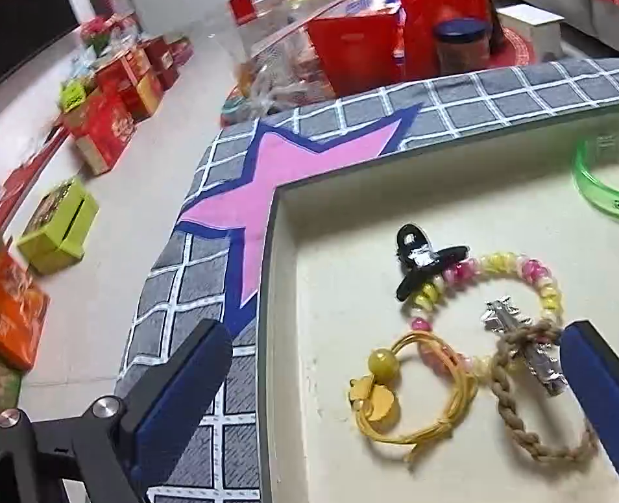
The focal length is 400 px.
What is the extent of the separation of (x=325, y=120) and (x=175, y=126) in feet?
6.099

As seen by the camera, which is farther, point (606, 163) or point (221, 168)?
point (221, 168)

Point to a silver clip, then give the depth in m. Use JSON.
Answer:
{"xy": [528, 342], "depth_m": 0.138}

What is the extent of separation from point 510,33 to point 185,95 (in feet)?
6.551

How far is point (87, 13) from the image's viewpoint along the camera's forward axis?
234.1 cm

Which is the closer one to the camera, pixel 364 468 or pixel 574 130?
pixel 364 468

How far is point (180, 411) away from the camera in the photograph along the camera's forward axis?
0.086 m

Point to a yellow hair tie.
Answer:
(382, 365)

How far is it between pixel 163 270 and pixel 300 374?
144 mm

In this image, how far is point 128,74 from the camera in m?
2.022

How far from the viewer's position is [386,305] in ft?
0.654

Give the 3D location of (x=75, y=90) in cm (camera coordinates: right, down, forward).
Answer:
(-148.8, -89.8, 201.0)

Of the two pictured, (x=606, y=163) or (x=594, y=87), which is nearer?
(x=606, y=163)

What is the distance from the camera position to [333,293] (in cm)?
21.7

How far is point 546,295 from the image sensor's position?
0.159 metres

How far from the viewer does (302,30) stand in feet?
2.118

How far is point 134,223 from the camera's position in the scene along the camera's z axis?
1455 millimetres

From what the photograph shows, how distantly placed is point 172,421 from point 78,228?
169.9cm

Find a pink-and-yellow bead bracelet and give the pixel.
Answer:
[528,270]

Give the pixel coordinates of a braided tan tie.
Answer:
(512,407)

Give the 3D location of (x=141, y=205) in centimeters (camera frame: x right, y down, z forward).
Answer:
(-69.7, -16.8, 153.4)
